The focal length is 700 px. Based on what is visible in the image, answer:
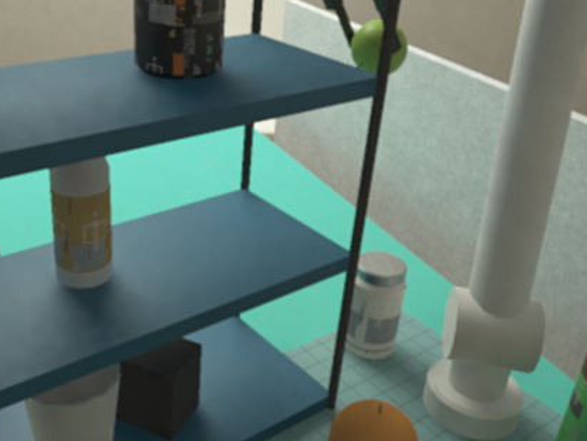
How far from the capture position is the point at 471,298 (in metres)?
0.71

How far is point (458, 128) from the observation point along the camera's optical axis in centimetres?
104.4

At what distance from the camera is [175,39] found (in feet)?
1.69

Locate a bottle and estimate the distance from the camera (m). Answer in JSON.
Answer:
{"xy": [81, 222], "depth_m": 0.541}

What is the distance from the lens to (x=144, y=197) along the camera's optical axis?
1139mm

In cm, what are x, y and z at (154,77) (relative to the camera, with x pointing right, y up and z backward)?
(-10.8, 11.1, -53.5)

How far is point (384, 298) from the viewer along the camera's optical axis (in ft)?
2.56

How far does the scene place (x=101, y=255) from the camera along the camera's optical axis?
56.5 cm

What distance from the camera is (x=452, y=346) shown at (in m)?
0.70

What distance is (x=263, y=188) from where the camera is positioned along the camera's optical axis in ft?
3.97

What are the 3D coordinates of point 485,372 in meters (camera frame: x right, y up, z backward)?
(0.184, -0.147, -0.716)
